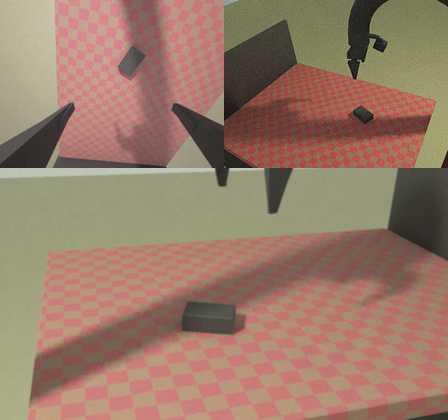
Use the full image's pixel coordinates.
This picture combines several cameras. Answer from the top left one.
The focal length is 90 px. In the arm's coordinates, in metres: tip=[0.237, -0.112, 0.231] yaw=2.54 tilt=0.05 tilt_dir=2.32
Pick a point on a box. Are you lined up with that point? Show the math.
Box: pixel (131, 60)
Going straight down, the gripper lands at: (114, 68)
Offset right in the picture ≈ 0.043 m
Offset up in the picture ≈ 0.024 m
Picture right, in the arm's axes = (cos(yaw), sin(yaw)) = (cos(2.54), sin(2.54)) = (-0.824, 0.566)
Picture up, in the arm's axes = (-sin(yaw), cos(yaw)) = (-0.566, -0.824)
Move = offset right × picture right + offset up × picture up = 0.043 × (-0.824, 0.566) + 0.024 × (-0.566, -0.824) = (-0.049, 0.005) m
New position = tip + move = (0.237, -0.112) + (-0.049, 0.005) = (0.188, -0.107) m
Distance to move = √((-0.049)² + 0.005²) = 0.049 m
Lined up (within 0.02 m)? 0.049 ≥ 0.02, so no
